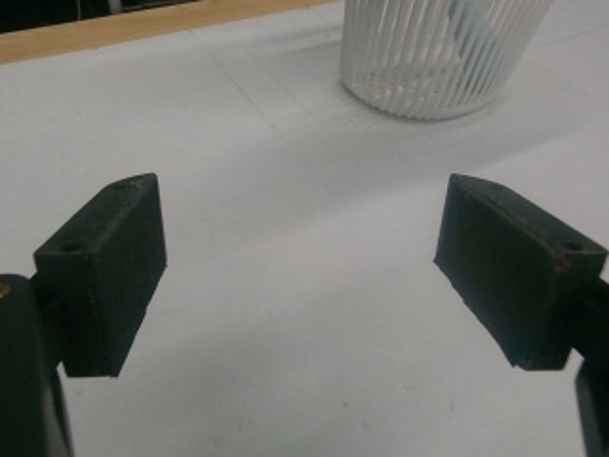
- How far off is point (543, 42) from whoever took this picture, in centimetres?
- 39.5 centimetres
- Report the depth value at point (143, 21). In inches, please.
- 15.5 inches
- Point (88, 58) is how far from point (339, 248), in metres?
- 0.252 metres
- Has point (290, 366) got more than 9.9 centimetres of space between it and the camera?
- yep
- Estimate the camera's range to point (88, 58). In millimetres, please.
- 308 millimetres
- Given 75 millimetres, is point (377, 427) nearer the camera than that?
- nope
